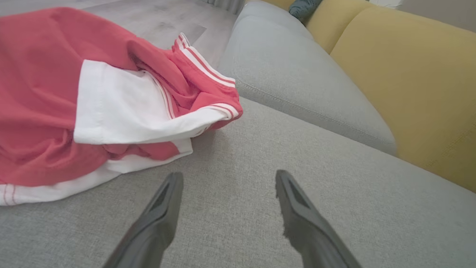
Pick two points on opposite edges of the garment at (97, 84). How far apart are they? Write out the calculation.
Real size ≈ 14.4 cm
Opposite edges: (85, 12), (114, 177)
Size in the image = √((114 − 85)² + (177 − 12)²) = 168 px
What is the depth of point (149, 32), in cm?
156.4
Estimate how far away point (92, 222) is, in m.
0.171
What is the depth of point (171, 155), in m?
0.230
